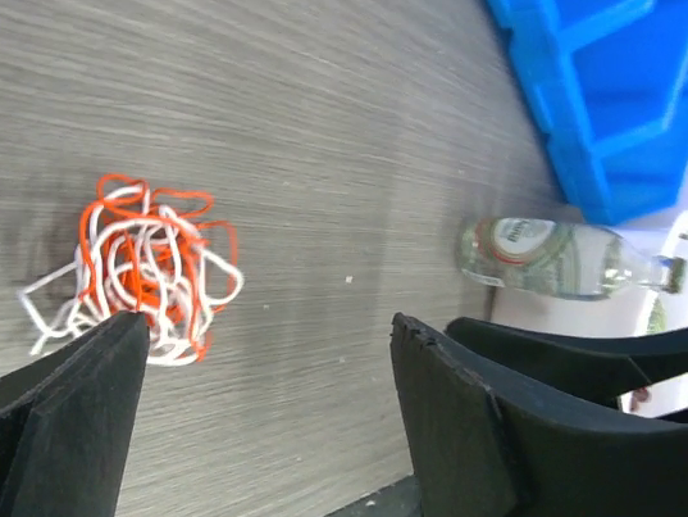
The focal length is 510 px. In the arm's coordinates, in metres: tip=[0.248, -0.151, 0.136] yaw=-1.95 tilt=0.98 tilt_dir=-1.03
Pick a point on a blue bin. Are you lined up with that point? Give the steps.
Blue bin: pixel (595, 21)
Spot straight below the gripper: (122, 279)
Offset right in the image ≈ 0.395 m
Offset up in the image ≈ 0.175 m
Image right, in the arm's axes = (cos(yaw), sin(yaw)) = (cos(-1.95), sin(-1.95)) = (-0.370, -0.929)
Image up, in the arm's axes = (-sin(yaw), cos(yaw)) = (0.929, -0.370)
Move = offset right × image right + offset up × image up = 0.395 × (-0.370, -0.929) + 0.175 × (0.929, -0.370) = (0.016, -0.432) m
Target = tip + move = (0.248, -0.151) + (0.016, -0.432) = (0.264, -0.583) m
Length of the move = √(0.016² + (-0.432)²) = 0.432 m
Lined up (within 0.02 m)? 0.432 ≥ 0.02, so no
